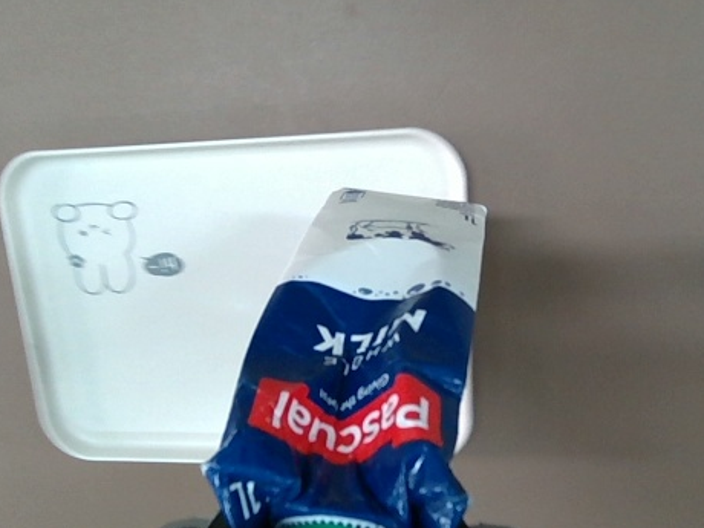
Prompt: How far off is the point at (x=63, y=429) from whoever took this picture? (Unit: inches)
Response: 17.7 in

Prompt: What depth would a depth sensor at the camera report for the point at (x=511, y=225)? (Unit: inches)
Response: 14.5 in

Prompt: What's the 3D distance the point at (x=189, y=348) to the point at (x=106, y=285)? (Unit: inches)
Response: 2.9 in

